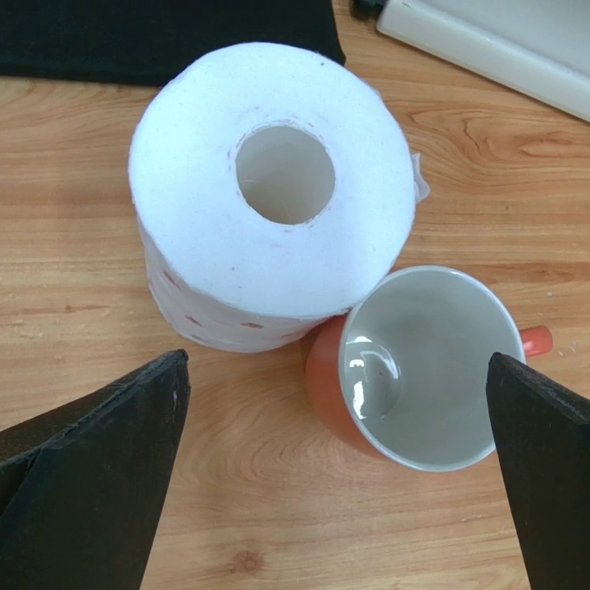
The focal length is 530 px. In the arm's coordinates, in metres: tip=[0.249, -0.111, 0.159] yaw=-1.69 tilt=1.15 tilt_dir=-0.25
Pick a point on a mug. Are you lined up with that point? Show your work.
Mug: pixel (418, 369)
Where the gripper would land if it went straight down: (259, 402)
Gap right in the picture ≈ 0.083 m
Gap up in the picture ≈ 0.019 m
Picture right, in the arm's axes = (cos(yaw), sin(yaw)) = (cos(-1.69), sin(-1.69)) = (-0.119, -0.993)
Picture up, in the arm's axes = (-sin(yaw), cos(yaw)) = (0.993, -0.119)
Move = gap right · picture right + gap up · picture up = 0.083 · (-0.119, -0.993) + 0.019 · (0.993, -0.119) = (0.009, -0.085) m
New position = tip + move = (0.249, -0.111) + (0.009, -0.085) = (0.258, -0.196) m
Distance to move = √(0.009² + (-0.085)²) = 0.085 m
Lined up (within 0.02 m)? 0.085 ≥ 0.02, so no
